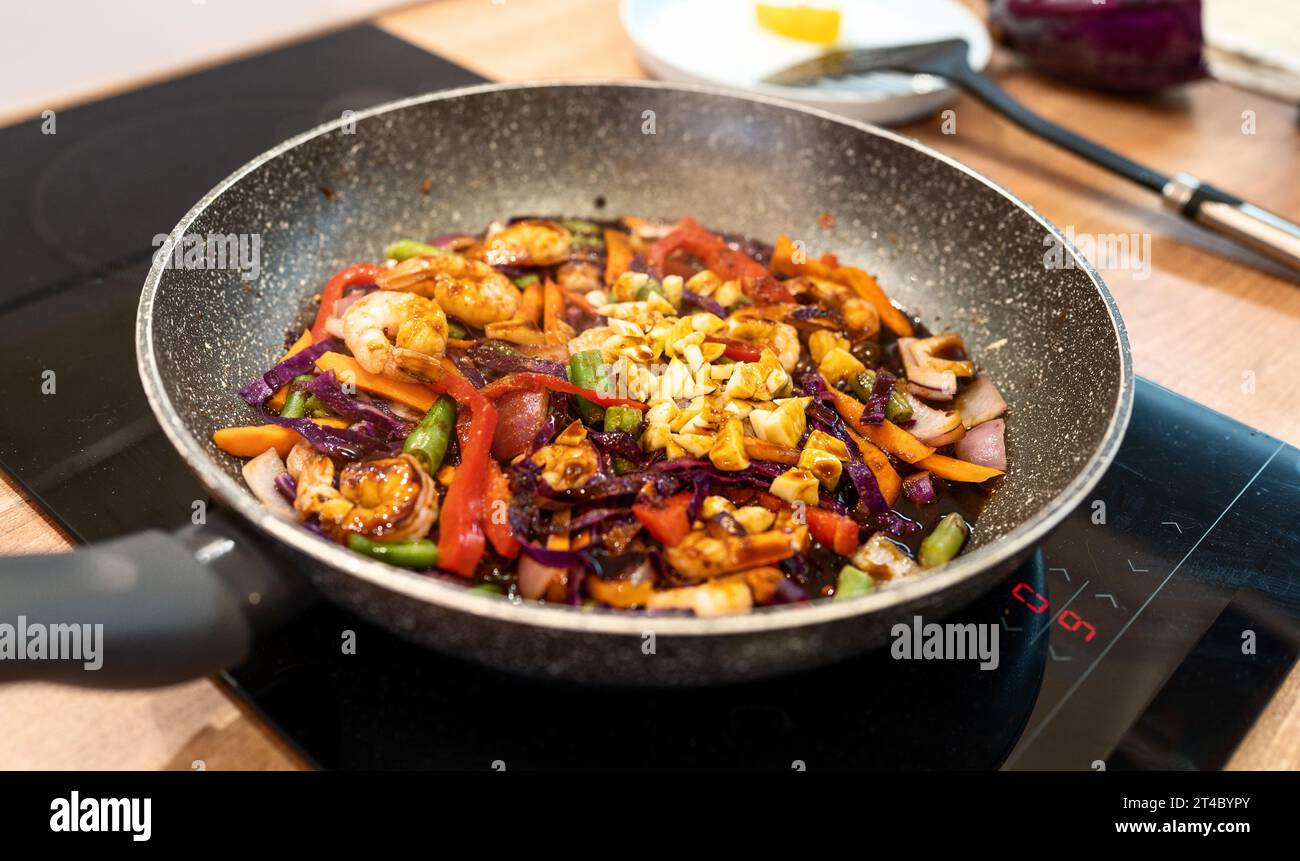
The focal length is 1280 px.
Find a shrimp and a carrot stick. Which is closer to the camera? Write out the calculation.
Shrimp: at (365, 496), depth ≈ 33.3 cm
Carrot stick: at (843, 280), depth ≈ 43.7 cm
Comparison: 33.3 < 43.7
Closer to the camera: shrimp
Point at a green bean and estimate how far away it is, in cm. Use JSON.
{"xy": [397, 550], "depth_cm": 32.5}
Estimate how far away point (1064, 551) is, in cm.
36.2
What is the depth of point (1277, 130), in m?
0.599
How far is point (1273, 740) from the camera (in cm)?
32.4
